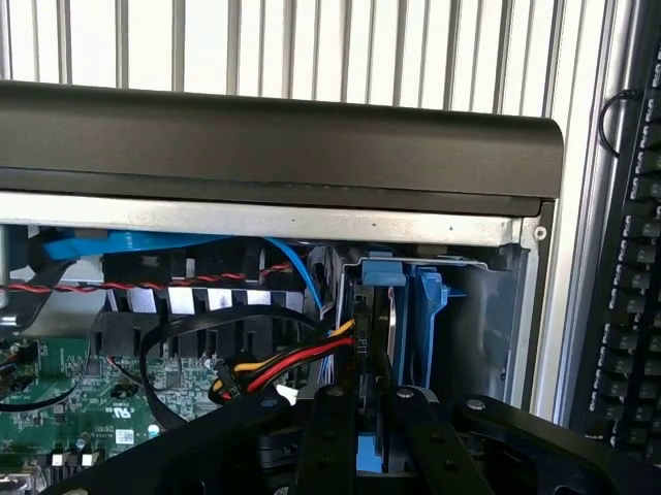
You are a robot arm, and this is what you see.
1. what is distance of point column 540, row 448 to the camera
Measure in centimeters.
Depth: 8.4 cm.
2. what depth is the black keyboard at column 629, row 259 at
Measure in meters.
Looks like 0.304 m.
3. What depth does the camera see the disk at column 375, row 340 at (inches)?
That's 6.6 in.
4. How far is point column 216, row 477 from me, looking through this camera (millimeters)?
It's about 86 mm away.
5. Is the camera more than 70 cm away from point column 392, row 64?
No.
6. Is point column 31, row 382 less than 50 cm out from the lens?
Yes.
